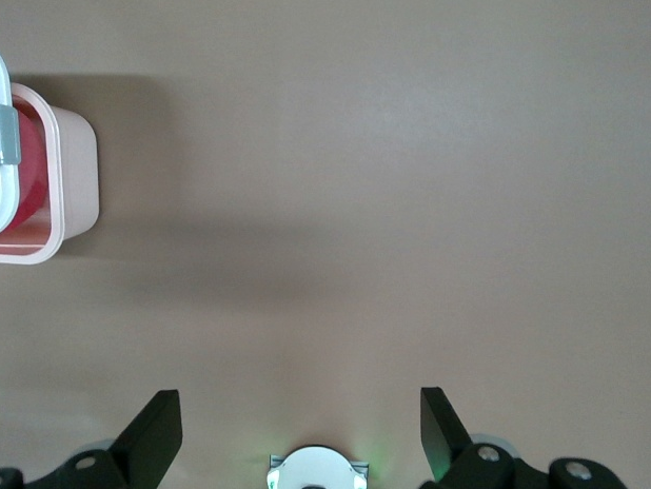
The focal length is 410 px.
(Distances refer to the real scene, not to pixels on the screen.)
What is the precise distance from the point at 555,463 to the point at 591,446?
83.2 centimetres

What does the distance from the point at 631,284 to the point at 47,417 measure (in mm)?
1090

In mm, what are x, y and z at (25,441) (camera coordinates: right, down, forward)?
(-591, 388, 799)

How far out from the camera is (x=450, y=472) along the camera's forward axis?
0.322 ft

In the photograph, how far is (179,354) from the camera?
74.1 cm

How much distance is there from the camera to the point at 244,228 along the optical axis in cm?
68.5

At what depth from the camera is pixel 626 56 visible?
0.60 m

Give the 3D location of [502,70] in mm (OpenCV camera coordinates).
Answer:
(268, -263, 611)

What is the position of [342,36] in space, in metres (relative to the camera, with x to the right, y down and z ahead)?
(0.026, -0.314, 0.613)

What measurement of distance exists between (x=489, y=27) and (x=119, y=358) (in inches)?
32.84

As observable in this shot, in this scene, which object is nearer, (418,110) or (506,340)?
(418,110)

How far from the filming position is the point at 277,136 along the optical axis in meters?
0.65

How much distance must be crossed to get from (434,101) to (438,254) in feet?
0.80

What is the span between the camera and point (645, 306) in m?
0.68

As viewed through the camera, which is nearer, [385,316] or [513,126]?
[513,126]

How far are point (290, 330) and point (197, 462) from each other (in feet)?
1.11

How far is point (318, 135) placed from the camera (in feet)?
2.12

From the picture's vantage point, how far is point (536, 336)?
69.7 centimetres

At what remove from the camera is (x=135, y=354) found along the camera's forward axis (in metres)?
0.75

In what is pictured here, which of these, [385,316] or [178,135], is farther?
[385,316]

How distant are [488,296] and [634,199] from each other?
27.3 cm
